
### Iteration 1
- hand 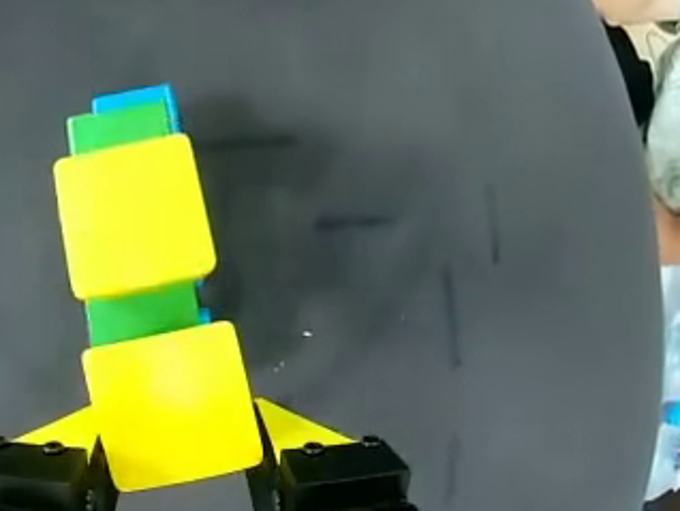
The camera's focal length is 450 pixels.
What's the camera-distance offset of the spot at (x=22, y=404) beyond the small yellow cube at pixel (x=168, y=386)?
Approximately 6 centimetres
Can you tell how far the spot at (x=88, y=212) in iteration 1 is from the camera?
Approximately 8 centimetres
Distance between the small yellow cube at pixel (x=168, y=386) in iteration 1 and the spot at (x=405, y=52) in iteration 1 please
Approximately 20 centimetres

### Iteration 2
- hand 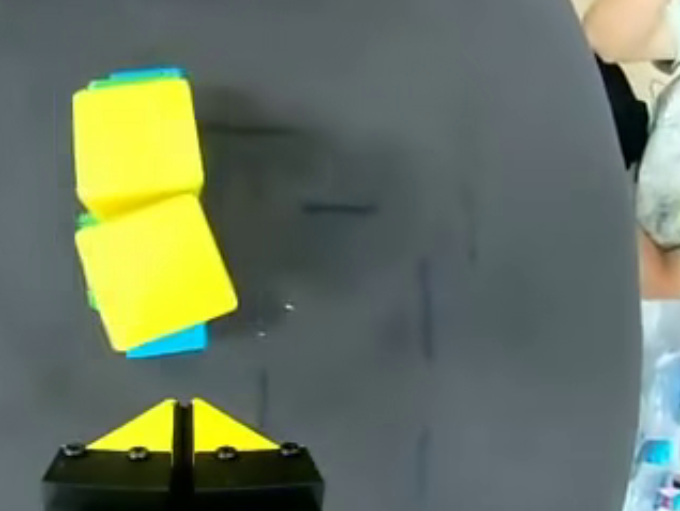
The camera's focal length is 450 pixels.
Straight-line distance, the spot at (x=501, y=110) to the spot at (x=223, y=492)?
Approximately 26 centimetres
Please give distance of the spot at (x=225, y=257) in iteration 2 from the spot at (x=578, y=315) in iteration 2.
Approximately 21 centimetres
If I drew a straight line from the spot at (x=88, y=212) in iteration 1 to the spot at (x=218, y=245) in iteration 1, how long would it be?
Approximately 9 centimetres
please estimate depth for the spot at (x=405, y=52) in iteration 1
Approximately 21 centimetres
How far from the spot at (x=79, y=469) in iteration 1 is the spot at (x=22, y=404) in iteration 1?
Approximately 12 centimetres
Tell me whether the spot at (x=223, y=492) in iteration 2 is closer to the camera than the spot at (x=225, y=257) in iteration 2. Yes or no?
Yes
